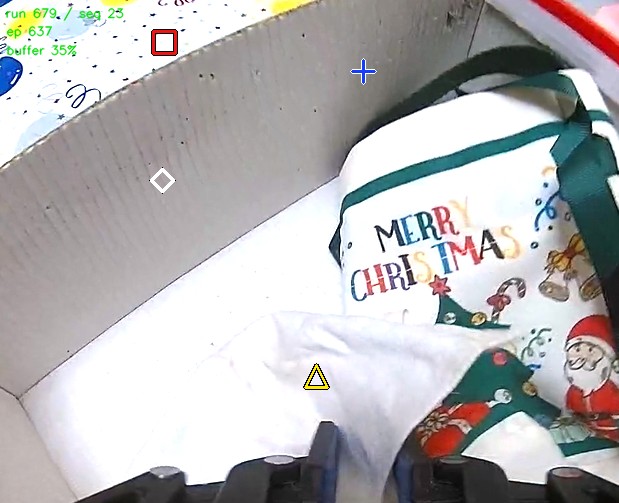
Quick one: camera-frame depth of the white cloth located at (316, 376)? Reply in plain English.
The z-distance from the camera to the white cloth located at (316, 376) is 170 millimetres.
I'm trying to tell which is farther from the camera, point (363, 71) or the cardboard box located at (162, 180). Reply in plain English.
Measured from the camera, the farther of point (363, 71) and the cardboard box located at (162, 180) is point (363, 71).
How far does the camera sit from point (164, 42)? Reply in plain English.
Looking through the camera, point (164, 42) is about 326 millimetres away.
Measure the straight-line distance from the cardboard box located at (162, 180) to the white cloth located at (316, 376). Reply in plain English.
The distance separating the cardboard box located at (162, 180) and the white cloth located at (316, 376) is roughly 88 millimetres.
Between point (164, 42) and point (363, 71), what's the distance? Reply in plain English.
Going straight from point (164, 42) to point (363, 71) covers 177 millimetres.
